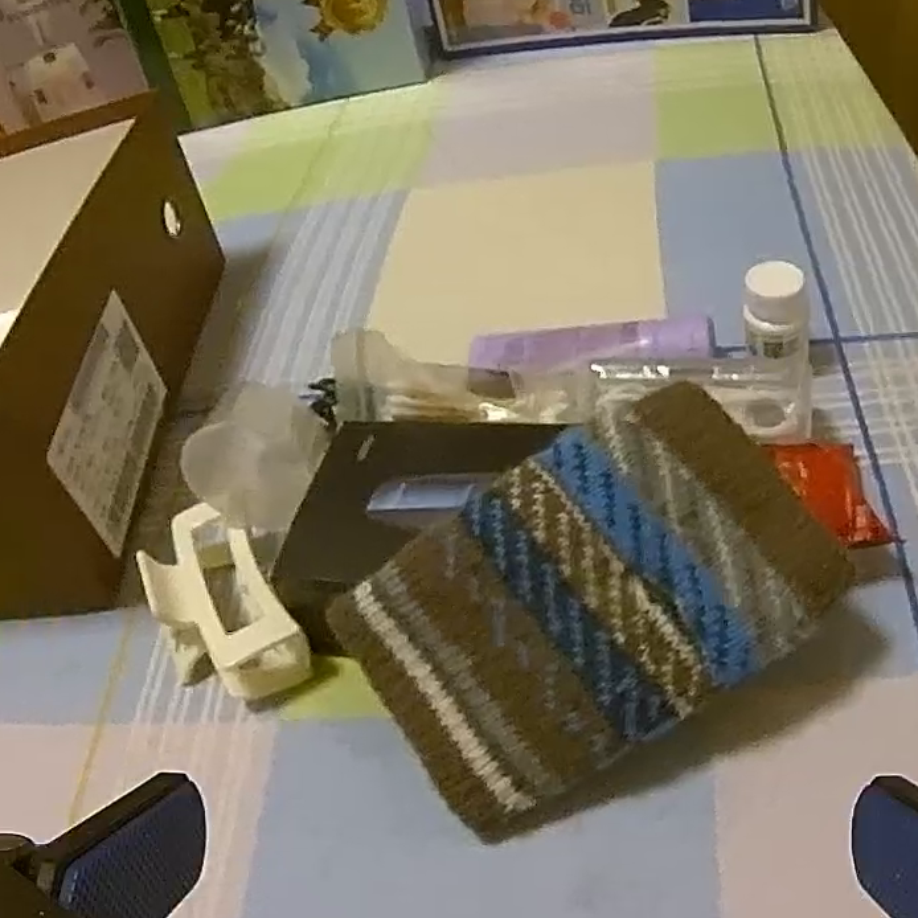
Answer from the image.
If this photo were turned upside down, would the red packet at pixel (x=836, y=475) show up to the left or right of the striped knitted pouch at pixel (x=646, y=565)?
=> Left
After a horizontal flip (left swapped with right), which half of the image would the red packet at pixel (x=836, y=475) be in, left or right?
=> Left
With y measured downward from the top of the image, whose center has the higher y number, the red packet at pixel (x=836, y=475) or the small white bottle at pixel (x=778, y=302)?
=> The red packet
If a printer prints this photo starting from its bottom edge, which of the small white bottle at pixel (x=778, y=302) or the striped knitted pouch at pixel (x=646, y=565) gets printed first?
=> The striped knitted pouch
